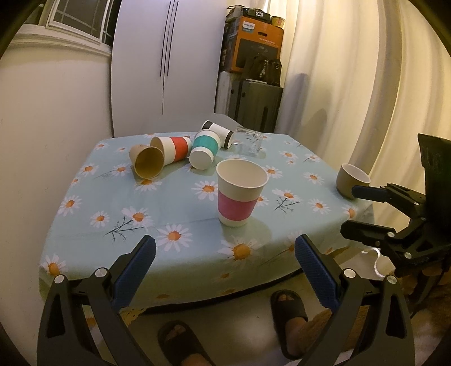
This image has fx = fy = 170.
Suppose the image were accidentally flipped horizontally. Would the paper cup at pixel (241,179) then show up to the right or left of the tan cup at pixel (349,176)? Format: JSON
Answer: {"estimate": "right"}
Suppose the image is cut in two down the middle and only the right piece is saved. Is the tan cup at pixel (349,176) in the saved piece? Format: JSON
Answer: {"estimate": "yes"}
